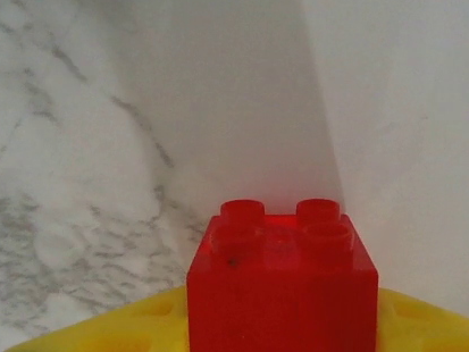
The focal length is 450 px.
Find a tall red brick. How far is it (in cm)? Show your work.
Location: (282, 300)
Edge pixels: (189, 323), (376, 323)
Span in the image = 376 - 189 = 187 px
Real span ≈ 3.1 cm
Distance = focal length × real span / span in the image = 450 × 3.1 / 187 = 7.5 cm
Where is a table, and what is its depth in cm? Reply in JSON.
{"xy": [463, 73], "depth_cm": 9.7}
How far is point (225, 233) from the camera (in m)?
0.081
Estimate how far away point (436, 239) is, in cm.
10.5
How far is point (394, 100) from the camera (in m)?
0.098
